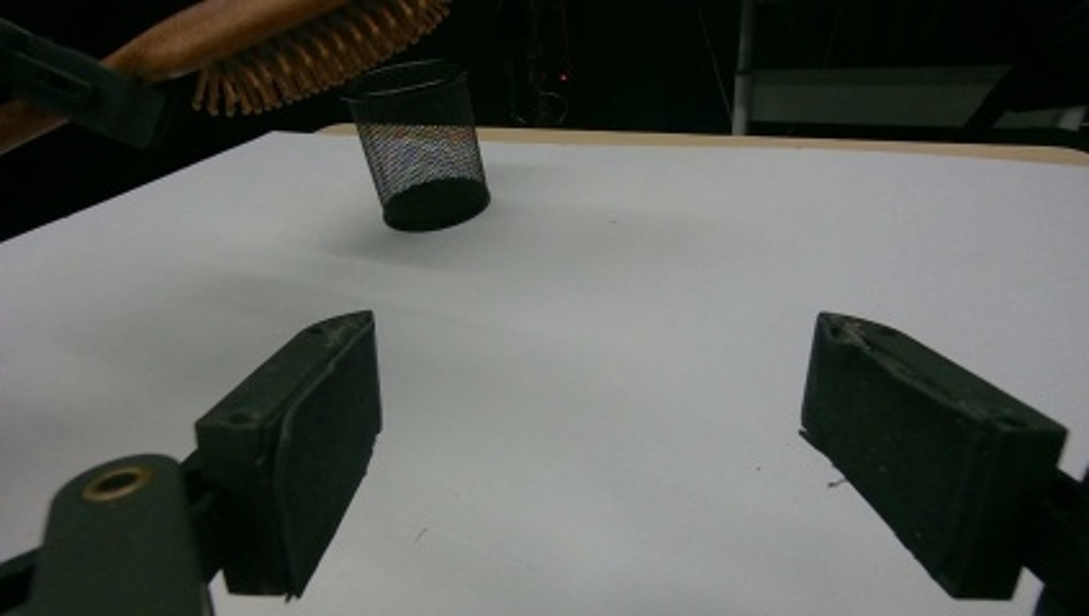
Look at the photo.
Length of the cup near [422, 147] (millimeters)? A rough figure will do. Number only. 125
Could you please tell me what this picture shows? It shows a robot gripper's view of a white tabletop, with a black mesh holder standing on it and a wooden hairbrush held up at the upper left.
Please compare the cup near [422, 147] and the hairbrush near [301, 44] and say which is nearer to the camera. hairbrush
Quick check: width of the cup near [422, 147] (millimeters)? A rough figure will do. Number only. 77
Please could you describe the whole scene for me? Two dark gripper jaws stand apart in the foreground over a mostly bare white surface. Towards the back is a black mesh container, and a wooden brush with its bristles facing down is at the upper left, by another dark gripper part. The background beyond the table is mostly dark.
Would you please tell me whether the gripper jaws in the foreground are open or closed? They are open.
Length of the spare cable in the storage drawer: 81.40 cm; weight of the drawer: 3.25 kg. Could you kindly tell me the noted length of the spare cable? The spare cable's noted length is 81.40 cm.
